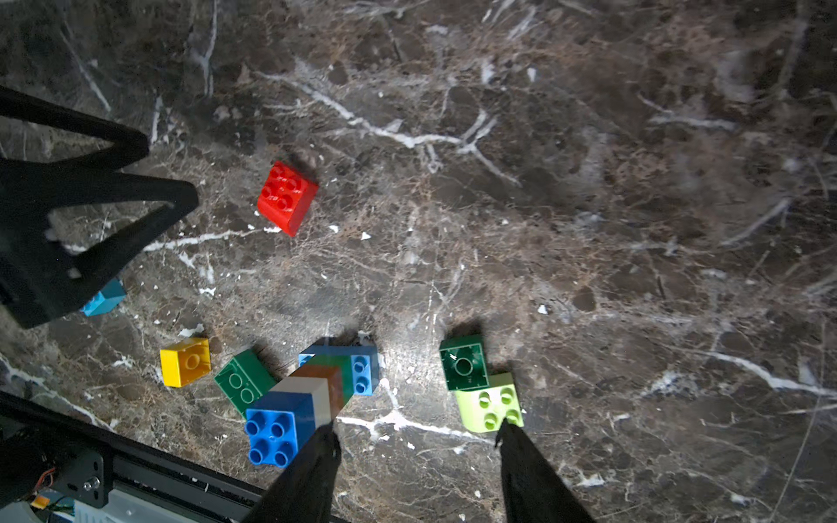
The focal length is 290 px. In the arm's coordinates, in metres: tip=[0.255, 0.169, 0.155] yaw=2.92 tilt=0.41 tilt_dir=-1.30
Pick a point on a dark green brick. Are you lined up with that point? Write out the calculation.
Dark green brick: at (460, 351)
Spot straight below the gripper: (453, 317)
Offset right in the picture ≈ 0.007 m
Offset up in the picture ≈ -0.020 m
Picture right, in the arm's axes = (cos(yaw), sin(yaw)) = (cos(2.92), sin(2.92)) = (-0.976, 0.220)
Picture up, in the arm's axes = (-sin(yaw), cos(yaw)) = (-0.220, -0.976)
Move = offset right × picture right + offset up × picture up = 0.007 × (-0.976, 0.220) + (-0.020) × (-0.220, -0.976) = (-0.002, 0.021) m
Target = tip + move = (0.255, 0.169) + (-0.002, 0.021) = (0.253, 0.190) m
Distance to move = √((-0.002)² + 0.021²) = 0.021 m
Lined up (within 0.02 m)? 0.021 ≥ 0.02, so no
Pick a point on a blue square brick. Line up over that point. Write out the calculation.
Blue square brick: at (280, 426)
Spot straight below the gripper: (453, 317)
Offset right in the picture ≈ -0.087 m
Offset up in the picture ≈ -0.037 m
Picture right, in the arm's axes = (cos(yaw), sin(yaw)) = (cos(2.92), sin(2.92)) = (-0.976, 0.220)
Picture up, in the arm's axes = (-sin(yaw), cos(yaw)) = (-0.220, -0.976)
Move = offset right × picture right + offset up × picture up = -0.087 × (-0.976, 0.220) + (-0.037) × (-0.220, -0.976) = (0.093, 0.017) m
Target = tip + move = (0.255, 0.169) + (0.093, 0.017) = (0.348, 0.186) m
Distance to move = √(0.093² + 0.017²) = 0.095 m
Lined up to begin with (within 0.02 m)? 0.095 ≥ 0.02, so no
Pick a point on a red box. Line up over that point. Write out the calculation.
Red box: at (286, 197)
Spot straight below the gripper: (453, 317)
Offset right in the picture ≈ -0.131 m
Offset up in the picture ≈ 0.088 m
Picture right, in the arm's axes = (cos(yaw), sin(yaw)) = (cos(2.92), sin(2.92)) = (-0.976, 0.220)
Picture up, in the arm's axes = (-sin(yaw), cos(yaw)) = (-0.220, -0.976)
Move = offset right × picture right + offset up × picture up = -0.131 × (-0.976, 0.220) + 0.088 × (-0.220, -0.976) = (0.108, -0.115) m
Target = tip + move = (0.255, 0.169) + (0.108, -0.115) = (0.363, 0.054) m
Distance to move = √(0.108² + (-0.115)²) = 0.158 m
Lined up to begin with (within 0.02 m)? 0.158 ≥ 0.02, so no
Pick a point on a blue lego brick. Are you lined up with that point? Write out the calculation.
Blue lego brick: at (109, 300)
Spot straight below the gripper: (453, 317)
Offset right in the picture ≈ -0.335 m
Offset up in the picture ≈ 0.001 m
Picture right, in the arm's axes = (cos(yaw), sin(yaw)) = (cos(2.92), sin(2.92)) = (-0.976, 0.220)
Picture up, in the arm's axes = (-sin(yaw), cos(yaw)) = (-0.220, -0.976)
Move = offset right × picture right + offset up × picture up = -0.335 × (-0.976, 0.220) + 0.001 × (-0.220, -0.976) = (0.327, -0.075) m
Target = tip + move = (0.255, 0.169) + (0.327, -0.075) = (0.582, 0.094) m
Distance to move = √(0.327² + (-0.075)²) = 0.335 m
Lined up (within 0.02 m)? 0.335 ≥ 0.02, so no
